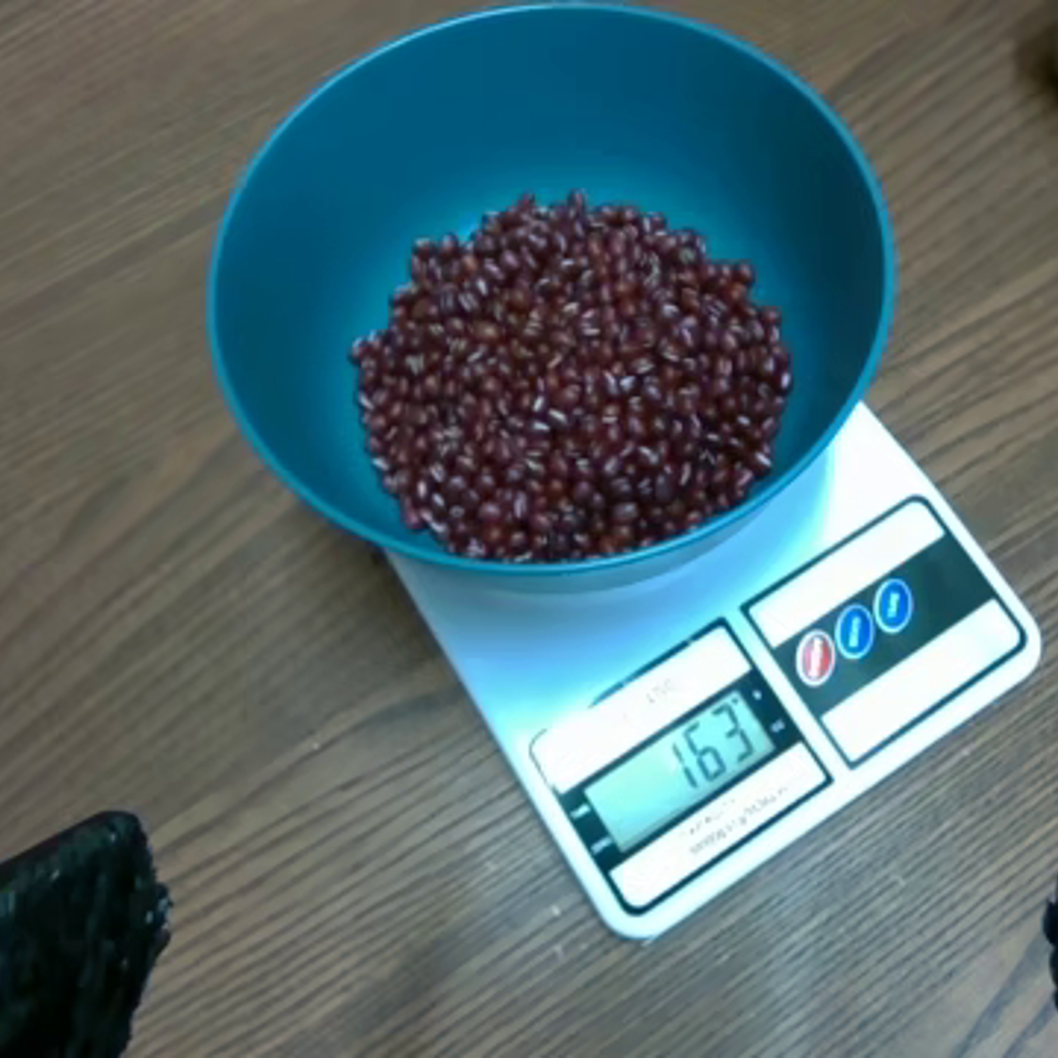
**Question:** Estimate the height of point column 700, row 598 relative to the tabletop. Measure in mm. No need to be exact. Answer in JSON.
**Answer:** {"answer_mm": 21}

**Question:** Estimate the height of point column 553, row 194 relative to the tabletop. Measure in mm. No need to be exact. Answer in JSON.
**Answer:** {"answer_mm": 50}

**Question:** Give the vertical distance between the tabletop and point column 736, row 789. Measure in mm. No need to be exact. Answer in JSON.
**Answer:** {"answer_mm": 15}

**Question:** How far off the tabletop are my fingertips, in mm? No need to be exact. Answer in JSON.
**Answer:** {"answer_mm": 189}

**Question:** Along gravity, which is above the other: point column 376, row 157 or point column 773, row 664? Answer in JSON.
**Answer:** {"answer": "point column 376, row 157"}

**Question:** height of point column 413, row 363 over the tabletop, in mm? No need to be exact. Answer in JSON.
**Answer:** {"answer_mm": 50}

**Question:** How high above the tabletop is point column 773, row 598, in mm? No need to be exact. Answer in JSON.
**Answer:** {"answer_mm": 20}

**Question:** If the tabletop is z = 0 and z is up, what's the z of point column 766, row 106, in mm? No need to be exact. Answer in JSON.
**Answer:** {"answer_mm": 94}

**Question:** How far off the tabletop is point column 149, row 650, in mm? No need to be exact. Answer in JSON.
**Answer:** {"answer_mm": 0}

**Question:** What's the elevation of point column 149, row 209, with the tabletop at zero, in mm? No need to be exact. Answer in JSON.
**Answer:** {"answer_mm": 0}

